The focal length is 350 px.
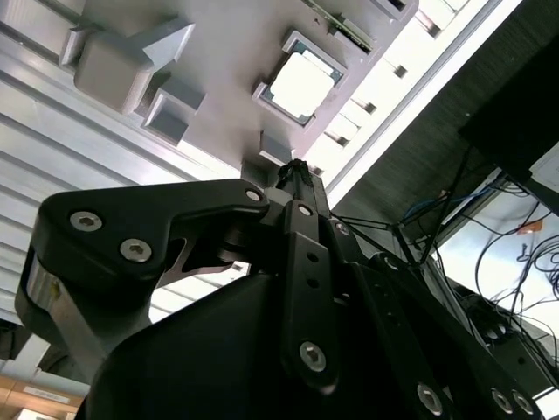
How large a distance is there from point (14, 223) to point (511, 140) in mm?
1191

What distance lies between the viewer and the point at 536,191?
3.001 feet

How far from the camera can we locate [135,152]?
0.340 metres

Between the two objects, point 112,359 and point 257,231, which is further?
point 257,231

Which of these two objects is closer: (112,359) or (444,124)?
(112,359)

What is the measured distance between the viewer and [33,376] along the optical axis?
2.660 ft

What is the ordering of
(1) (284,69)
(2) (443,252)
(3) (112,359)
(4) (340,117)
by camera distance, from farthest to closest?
1. (2) (443,252)
2. (4) (340,117)
3. (1) (284,69)
4. (3) (112,359)

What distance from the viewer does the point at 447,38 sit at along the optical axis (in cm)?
29.1

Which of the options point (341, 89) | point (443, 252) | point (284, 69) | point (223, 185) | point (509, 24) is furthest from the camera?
point (443, 252)

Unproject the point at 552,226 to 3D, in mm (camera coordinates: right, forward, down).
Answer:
(1035, 1291, 71)

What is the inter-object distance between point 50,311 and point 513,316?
1.952 meters

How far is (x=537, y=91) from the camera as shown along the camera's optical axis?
40.21 inches

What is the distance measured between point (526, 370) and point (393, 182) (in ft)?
3.699

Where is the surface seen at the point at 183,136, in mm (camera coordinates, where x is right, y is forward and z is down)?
(-89, 326, -66)

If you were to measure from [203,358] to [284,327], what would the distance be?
0.017 metres

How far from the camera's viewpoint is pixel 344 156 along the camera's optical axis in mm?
348

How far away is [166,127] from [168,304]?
261 millimetres

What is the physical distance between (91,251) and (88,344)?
1.9 centimetres

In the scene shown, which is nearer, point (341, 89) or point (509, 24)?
point (341, 89)

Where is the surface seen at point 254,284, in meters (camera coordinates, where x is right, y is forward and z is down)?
(-0.006, 0.086, 0.019)

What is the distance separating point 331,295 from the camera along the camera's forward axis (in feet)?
0.282

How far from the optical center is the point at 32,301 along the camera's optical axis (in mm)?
84

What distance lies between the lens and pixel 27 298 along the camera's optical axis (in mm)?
84
